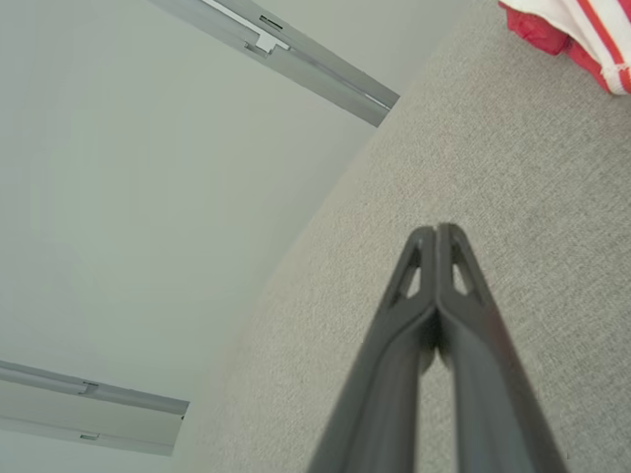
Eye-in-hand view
The surface at <510, 258> closer than 0.4m to the lens? Answer: yes
Is the separation between the surface at <581, 269> and the camera under 0.3m? Answer: yes
What's the distance between the surface at <257, 379> and the surface at <549, 337> in m? Just the number. Answer: 0.341
Please estimate how far the surface at <189, 470> lies from the surface at <581, 269>. Answer in m. Just the number. Answer: 0.526
In terms of distance from the camera, does the surface at <189, 470> exceed the surface at <257, 379>? Answer: yes
what is distance of the surface at <556, 408> to the camera
Answer in m. Just the number. Answer: 0.157
For the surface at <309, 246> and the surface at <549, 337>, whose distance to the camera is larger? Answer: surface at <309, 246>
